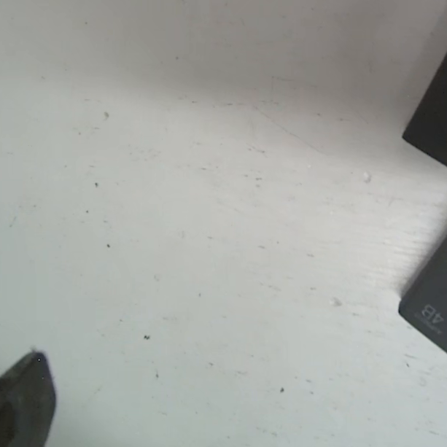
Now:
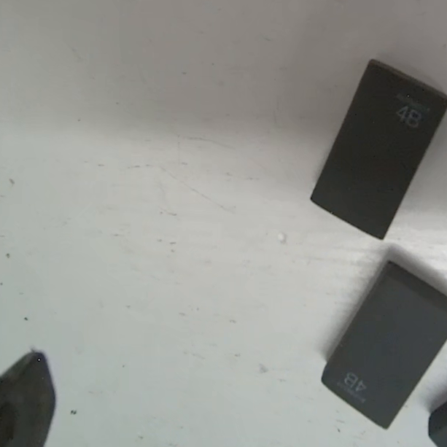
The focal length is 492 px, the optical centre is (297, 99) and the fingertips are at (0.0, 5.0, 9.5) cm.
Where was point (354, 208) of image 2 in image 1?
[444, 149]
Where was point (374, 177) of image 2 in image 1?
out of view
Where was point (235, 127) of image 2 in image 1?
[330, 69]
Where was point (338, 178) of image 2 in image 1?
[431, 119]
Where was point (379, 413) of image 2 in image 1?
out of view
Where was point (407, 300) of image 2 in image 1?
out of view
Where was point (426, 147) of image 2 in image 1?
out of view
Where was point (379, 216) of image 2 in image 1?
out of view
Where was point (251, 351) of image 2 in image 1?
[327, 285]
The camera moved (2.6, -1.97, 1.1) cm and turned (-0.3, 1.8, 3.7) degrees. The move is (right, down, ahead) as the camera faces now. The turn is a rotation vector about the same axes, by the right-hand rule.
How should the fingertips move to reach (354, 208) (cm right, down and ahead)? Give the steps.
In image 1: (444, 149)
Lens distortion: small
With the camera's turn undone = (444, 149) rotated by (0.3, -1.8, -3.7) degrees = (430, 137)
Disparity in x = 430 - 354 = 76 px
Pixels from centre = 430 - 297 = 133 px
Depth = (focal length * move right - pixels from centre * move ahead) / disparity = (492 * 2.6 - 133 * 1.1) / 76 = (1279.2 - 146.3) / 76 = 1132.9 / 76 = 14.9 cm
Right of the camera: about 1.7 cm
Down from the camera: about 3.1 cm
Offset = (right, down, depth) - fingertips = (1.7, 3.1, 14.9) - (0.0, 5.0, 9.5) = (1.7, -1.9, 5.4) cm
Is that point where the fingertips would close? no
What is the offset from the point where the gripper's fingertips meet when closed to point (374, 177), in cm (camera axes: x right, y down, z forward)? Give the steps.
In image 1: out of view, so can't triangulate
Estimated depth: about 14.4 cm
Right of the camera = (x - centre x) * depth / focal length = (374 - 297) * 14.4 / 492 = 2.3 cm
Down from the camera = (y - centre y) * depth / focal length = (177 - 99) * 14.4 / 492 = 2.3 cm
Offset = (right, down, depth) - fingertips = (2.3, 2.3, 14.4) - (0.0, 5.0, 9.5) = (2.3, -2.7, 4.9) cm
Is that point where the fingertips would close? no
